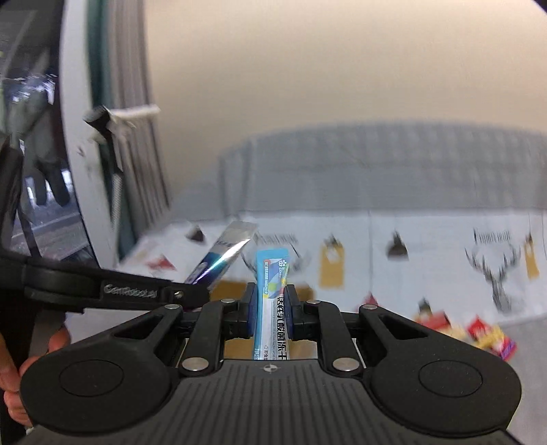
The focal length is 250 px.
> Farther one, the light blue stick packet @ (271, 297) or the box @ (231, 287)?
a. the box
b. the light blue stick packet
a. the box
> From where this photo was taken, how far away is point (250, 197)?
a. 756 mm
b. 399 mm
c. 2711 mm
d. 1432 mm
a. 756 mm
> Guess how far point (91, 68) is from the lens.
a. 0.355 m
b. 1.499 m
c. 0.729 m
c. 0.729 m
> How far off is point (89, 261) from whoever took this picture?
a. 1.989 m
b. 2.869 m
a. 1.989 m
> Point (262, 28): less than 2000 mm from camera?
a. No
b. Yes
b. Yes
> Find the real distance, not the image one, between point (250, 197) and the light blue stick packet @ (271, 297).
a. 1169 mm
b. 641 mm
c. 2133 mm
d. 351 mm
b. 641 mm
